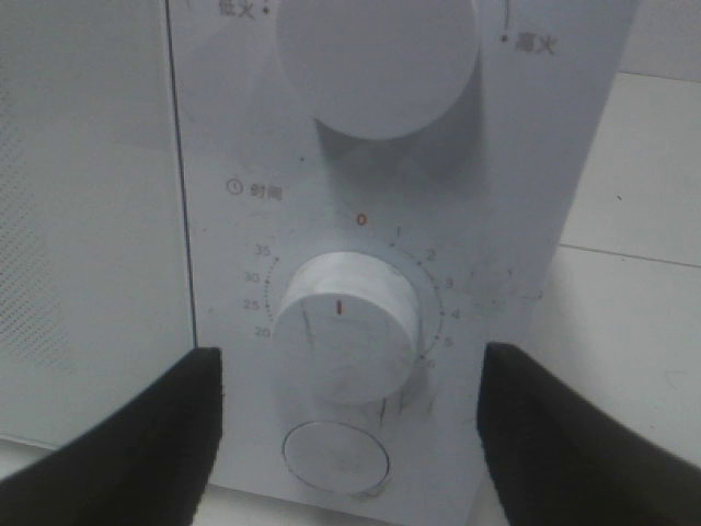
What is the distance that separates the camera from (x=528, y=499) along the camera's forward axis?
0.10 m

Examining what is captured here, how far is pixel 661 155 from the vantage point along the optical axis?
579mm

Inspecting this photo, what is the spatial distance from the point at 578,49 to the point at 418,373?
92mm

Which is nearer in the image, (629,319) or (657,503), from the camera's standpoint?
(657,503)

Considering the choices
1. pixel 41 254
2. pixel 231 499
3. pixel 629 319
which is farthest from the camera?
pixel 629 319

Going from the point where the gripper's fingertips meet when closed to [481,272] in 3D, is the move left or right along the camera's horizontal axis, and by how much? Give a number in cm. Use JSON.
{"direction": "right", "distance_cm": 3.2}

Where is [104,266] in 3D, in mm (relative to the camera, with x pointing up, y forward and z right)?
(-7, 155, -69)

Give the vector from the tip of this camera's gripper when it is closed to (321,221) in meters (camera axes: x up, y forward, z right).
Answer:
(0.036, 0.015, -0.007)

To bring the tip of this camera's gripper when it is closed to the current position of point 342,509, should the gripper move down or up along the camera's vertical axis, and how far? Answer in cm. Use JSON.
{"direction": "down", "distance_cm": 6.2}

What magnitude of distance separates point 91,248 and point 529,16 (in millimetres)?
124

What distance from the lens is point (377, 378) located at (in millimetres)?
137

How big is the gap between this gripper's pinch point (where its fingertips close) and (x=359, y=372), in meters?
0.02

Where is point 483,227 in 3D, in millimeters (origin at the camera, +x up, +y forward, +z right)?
(4, 130, 32)

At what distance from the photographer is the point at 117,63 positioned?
12.4cm

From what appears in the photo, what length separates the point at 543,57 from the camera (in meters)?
0.11

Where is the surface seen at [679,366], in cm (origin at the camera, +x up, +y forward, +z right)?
(-6.8, 30.5, 18.1)

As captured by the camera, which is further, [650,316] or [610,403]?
[650,316]

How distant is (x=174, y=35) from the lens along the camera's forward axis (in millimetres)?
119

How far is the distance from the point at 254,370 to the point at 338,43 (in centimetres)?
10.4

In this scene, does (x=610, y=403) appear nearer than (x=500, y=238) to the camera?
No

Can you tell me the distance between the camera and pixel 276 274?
0.15 metres

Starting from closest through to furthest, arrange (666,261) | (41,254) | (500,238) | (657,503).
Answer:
1. (657,503)
2. (500,238)
3. (41,254)
4. (666,261)

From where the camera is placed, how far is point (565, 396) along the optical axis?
0.306 ft

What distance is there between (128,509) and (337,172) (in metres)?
0.08

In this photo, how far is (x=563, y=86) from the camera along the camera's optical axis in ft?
0.36

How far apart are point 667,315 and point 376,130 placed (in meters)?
0.32

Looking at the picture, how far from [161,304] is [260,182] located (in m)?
0.05
